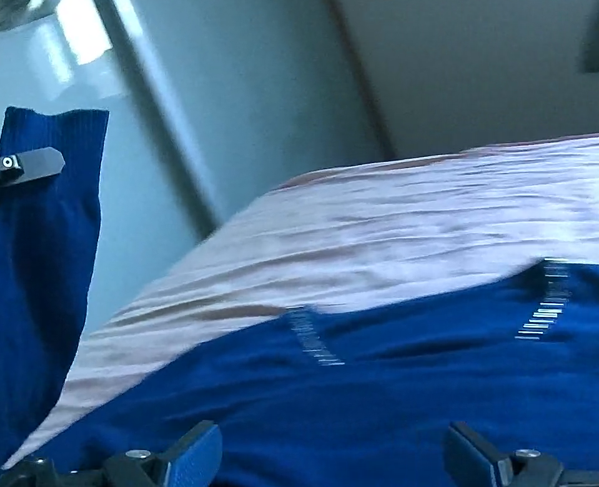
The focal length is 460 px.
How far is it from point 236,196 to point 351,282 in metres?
0.777

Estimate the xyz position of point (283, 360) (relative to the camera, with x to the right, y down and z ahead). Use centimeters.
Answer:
(-1.1, 8.1, 32.0)

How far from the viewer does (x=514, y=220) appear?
391 mm

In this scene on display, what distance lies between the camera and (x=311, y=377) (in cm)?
28.9

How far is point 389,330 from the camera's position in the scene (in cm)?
30.8

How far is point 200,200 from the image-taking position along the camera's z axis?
3.541 ft

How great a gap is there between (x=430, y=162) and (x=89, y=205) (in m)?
0.517

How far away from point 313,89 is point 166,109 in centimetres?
55.7

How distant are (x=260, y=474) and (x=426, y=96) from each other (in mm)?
1465

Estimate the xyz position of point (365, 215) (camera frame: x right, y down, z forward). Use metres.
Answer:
(0.076, -0.033, 0.540)

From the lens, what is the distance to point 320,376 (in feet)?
0.934

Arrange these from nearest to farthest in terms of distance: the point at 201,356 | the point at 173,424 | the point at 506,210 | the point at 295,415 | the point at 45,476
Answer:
the point at 45,476 < the point at 295,415 < the point at 173,424 < the point at 201,356 < the point at 506,210

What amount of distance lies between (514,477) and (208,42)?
1187mm

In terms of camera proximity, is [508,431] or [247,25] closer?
[508,431]

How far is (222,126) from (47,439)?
2.919 feet

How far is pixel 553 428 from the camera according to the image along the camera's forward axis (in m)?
0.176

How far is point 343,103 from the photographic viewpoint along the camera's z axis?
58.71 inches

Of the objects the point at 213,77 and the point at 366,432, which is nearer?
the point at 366,432

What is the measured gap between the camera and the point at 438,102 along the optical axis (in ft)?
4.782

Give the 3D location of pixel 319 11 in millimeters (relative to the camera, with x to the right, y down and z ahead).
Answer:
(52, -783, 1434)

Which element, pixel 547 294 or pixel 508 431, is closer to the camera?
pixel 508 431

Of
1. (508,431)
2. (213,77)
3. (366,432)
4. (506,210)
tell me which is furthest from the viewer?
(213,77)

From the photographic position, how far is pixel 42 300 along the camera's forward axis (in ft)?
0.710
